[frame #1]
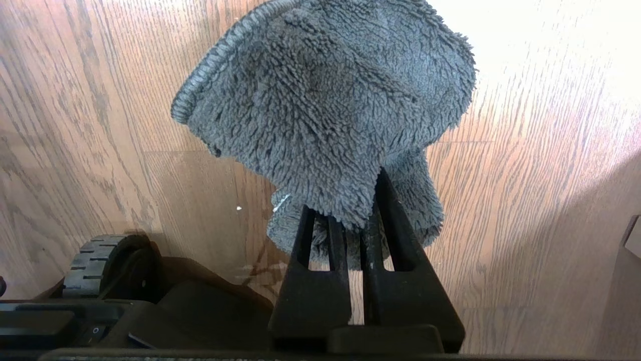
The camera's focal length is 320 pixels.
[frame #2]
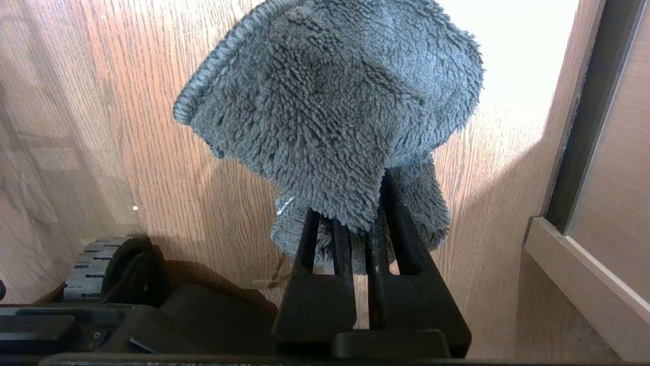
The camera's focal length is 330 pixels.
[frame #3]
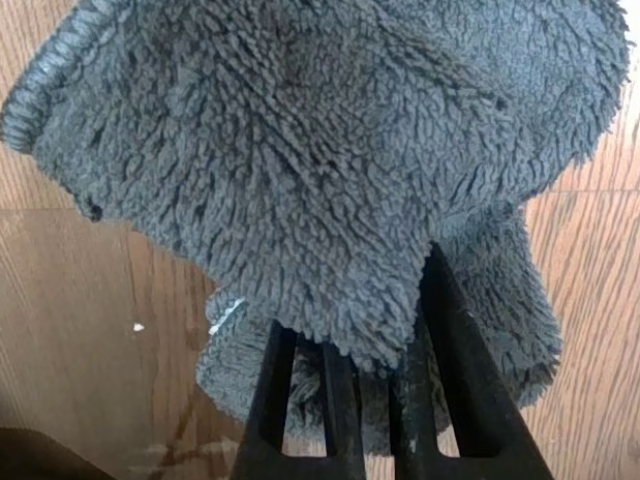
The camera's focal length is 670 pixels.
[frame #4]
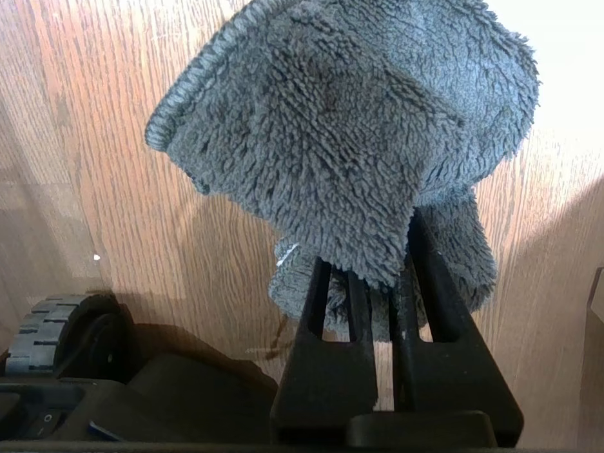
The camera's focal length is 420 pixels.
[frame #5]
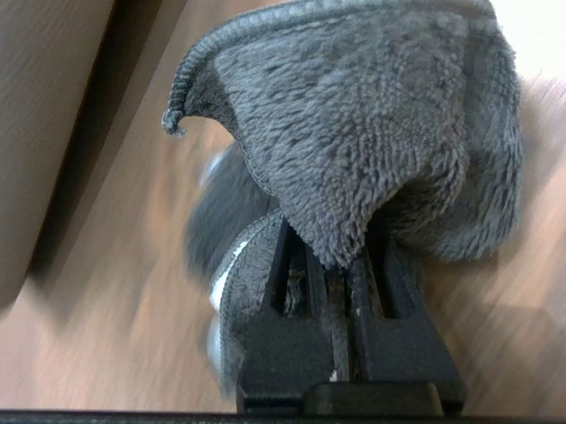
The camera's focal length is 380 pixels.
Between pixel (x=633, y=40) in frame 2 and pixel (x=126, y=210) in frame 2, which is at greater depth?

pixel (x=126, y=210) in frame 2

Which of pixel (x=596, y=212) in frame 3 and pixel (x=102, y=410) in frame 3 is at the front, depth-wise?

pixel (x=596, y=212) in frame 3

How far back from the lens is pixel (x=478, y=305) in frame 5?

0.14 metres

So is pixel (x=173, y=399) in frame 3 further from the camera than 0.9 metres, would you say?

no

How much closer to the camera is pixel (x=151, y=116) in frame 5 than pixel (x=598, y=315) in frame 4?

0.18 metres

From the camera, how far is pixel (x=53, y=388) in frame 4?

0.43 metres

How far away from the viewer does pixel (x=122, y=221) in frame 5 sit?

0.26 metres

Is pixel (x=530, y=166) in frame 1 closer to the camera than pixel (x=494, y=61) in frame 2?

no

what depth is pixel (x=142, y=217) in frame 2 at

0.54 metres

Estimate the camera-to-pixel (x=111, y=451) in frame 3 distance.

0.58 metres

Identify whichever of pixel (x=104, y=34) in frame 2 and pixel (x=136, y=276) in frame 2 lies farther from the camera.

pixel (x=136, y=276) in frame 2

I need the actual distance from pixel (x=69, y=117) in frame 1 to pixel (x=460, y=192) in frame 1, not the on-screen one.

0.60 metres

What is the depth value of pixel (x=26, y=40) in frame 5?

0.18 metres

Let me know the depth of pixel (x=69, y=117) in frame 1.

0.46 metres

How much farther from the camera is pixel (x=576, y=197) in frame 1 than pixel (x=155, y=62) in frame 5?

0.29 metres

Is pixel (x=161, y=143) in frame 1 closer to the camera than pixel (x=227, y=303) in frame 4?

yes

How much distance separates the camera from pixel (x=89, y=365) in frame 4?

0.51 metres

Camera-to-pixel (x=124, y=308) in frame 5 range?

0.28 metres

